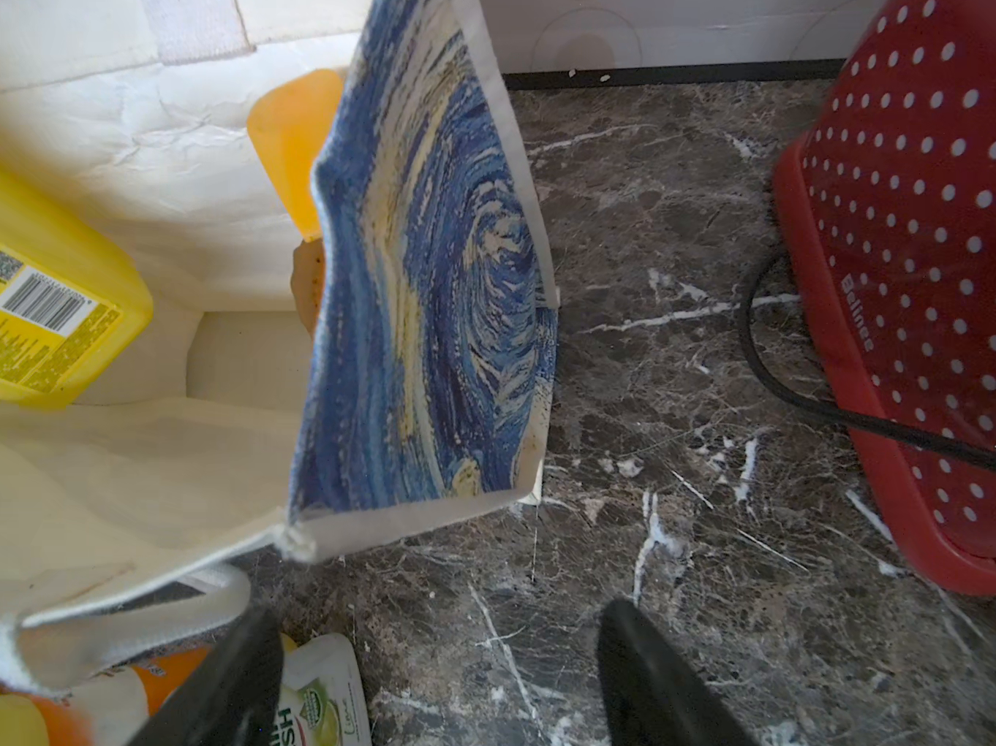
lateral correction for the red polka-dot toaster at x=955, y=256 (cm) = right 21.9
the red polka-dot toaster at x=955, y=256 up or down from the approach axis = up
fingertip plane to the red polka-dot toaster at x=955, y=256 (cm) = 14.3
